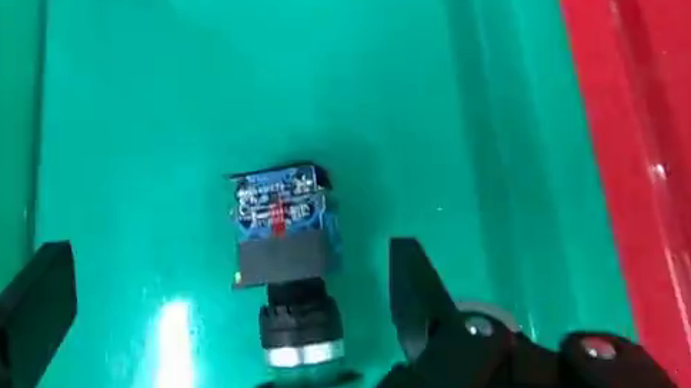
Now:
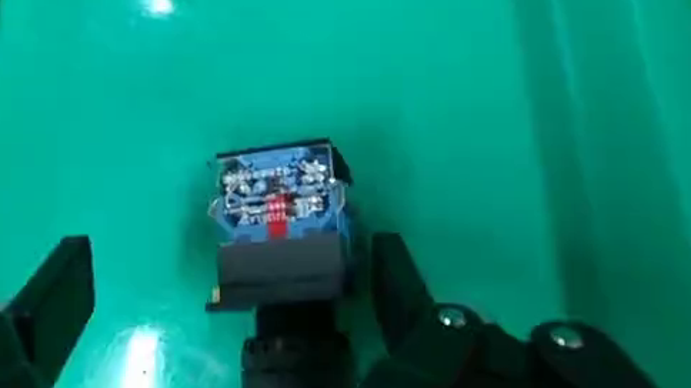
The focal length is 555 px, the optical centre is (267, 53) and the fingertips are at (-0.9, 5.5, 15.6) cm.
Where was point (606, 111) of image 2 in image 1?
[513, 116]
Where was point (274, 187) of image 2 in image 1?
[274, 198]
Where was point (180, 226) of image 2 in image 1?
[204, 222]
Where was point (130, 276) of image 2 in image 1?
[169, 262]
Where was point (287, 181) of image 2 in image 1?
[283, 194]
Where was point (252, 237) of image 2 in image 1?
[260, 236]
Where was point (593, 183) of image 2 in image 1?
[507, 167]
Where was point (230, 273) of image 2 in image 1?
[247, 262]
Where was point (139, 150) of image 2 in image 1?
[168, 164]
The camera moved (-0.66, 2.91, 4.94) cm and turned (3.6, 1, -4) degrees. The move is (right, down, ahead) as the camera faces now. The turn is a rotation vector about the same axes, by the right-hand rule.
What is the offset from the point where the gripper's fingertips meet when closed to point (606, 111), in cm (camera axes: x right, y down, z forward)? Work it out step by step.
Same point in image 1: (513, 116)
Lens distortion: small
Without the rotation = (513, 116) rotated by (-3.6, -1, 4) degrees = (498, 168)
Shift in x = 498 - 606 = -108 px
Pixels from centre = 498 - 267 = 231 px
Depth = (focal length · move right - pixels from centre · move ahead) / shift = (555 · (-0.66) - 231 · 4.94) / (-108) = (-366.3 - 1141.14) / (-108) = -1507.44 / (-108) = 14.0 cm
Right of the camera = (x - centre x) · depth / focal length = (606 - 267) · 14.0 / 555 = 8.6 cm
Down from the camera = (y - centre y) · depth / focal length = (111 - 53) · 14.0 / 555 = 1.5 cm
From the fingertips = (right, down, depth) - fingertips = (8.6, 1.5, 14.0) - (-0.9, 5.5, 15.6) = (9.5, -4.0, -1.6) cm
Between the fingers? no
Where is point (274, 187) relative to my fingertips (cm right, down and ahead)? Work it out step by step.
Same point in image 1: (274, 198)
Lens distortion: small
Without the rotation = (274, 198) rotated by (-3.6, -1, 4) degrees = (253, 236)
Shift in y = 236 - 187 = 49 px
Pixels from centre = 236 - 53 = 183 px
Depth = (focal length · move down - pixels from centre · move ahead) / shift = (555 · 2.91 - 183 · 4.94) / 49 = (1615.05 - 904.02) / 49 = 711.03 / 49 = 14.5 cm
Right of the camera = (x - centre x) · depth / focal length = (274 - 267) · 14.5 / 555 = 0.2 cm
Down from the camera = (y - centre y) · depth / focal length = (187 - 53) · 14.5 / 555 = 3.5 cm
From the fingertips = (right, down, depth) - fingertips = (0.2, 3.5, 14.5) - (-0.9, 5.5, 15.6) = (1.1, -2.0, -1.1) cm
Between the fingers? no
